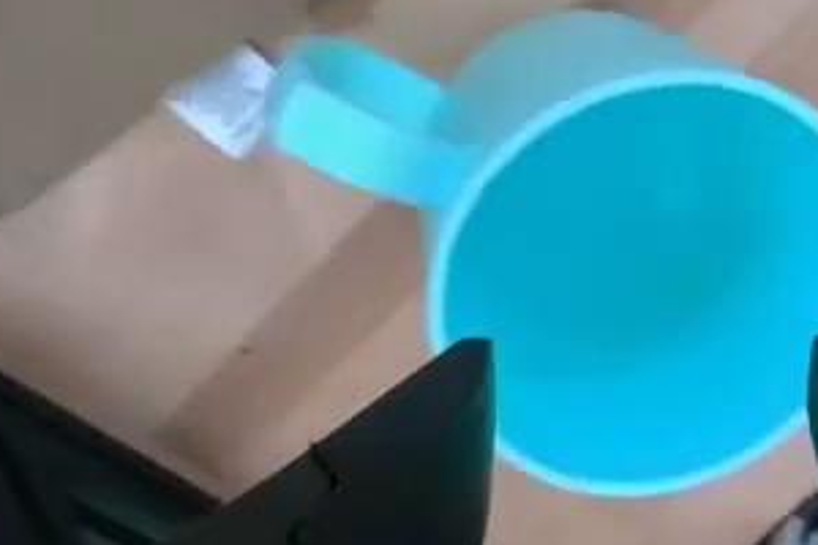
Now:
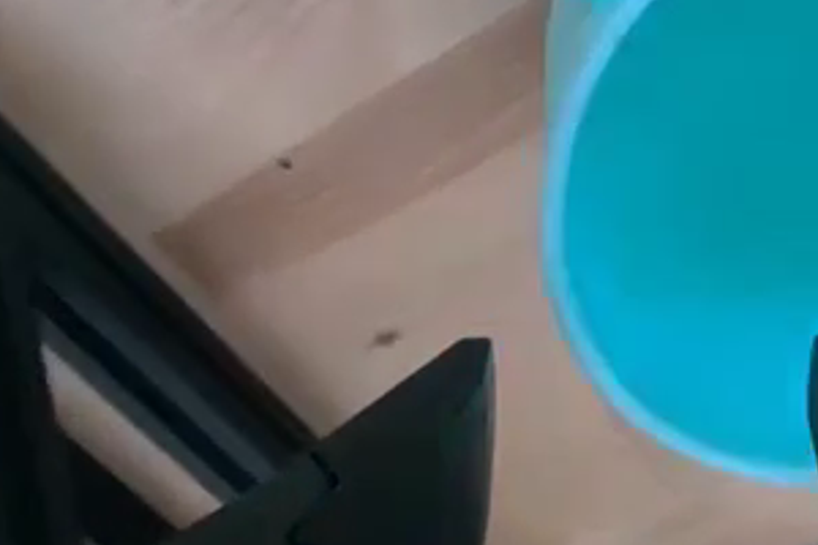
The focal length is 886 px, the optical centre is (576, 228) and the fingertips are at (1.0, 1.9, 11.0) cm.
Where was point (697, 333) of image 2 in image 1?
[585, 398]
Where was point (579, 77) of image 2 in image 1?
[436, 259]
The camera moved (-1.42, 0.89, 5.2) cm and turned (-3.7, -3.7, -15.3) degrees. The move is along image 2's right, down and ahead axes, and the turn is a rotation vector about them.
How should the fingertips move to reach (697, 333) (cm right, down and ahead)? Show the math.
Same point in image 1: (585, 398)
Lens distortion: small
Corrected for the turn = (585, 398) rotated by (3.7, 3.7, 15.3) degrees = (604, 344)
Disparity in x = 604 − 697 = -93 px
Pixels from centre = 604 − 576 = 28 px
Depth = (focal length × move right − pixels from centre × move ahead) ÷ disparity = (886 × (-1.42) − 28 × 5.2) ÷ (-93) = (-1258.12 − 145.6) ÷ (-93) = -1403.72 ÷ (-93) = 15.1 cm
Right of the camera = (x − centre x) × depth ÷ focal length = (697 − 576) × 15.1 ÷ 886 = 2.1 cm
Down from the camera = (y − centre y) × depth ÷ focal length = (333 − 228) × 15.1 ÷ 886 = 1.8 cm
From the fingertips = (right, down, depth) − fingertips = (2.1, 1.8, 15.1) − (1.0, 1.9, 11.0) = (1.1, -0.1, 4.1) cm
Between the fingers? no
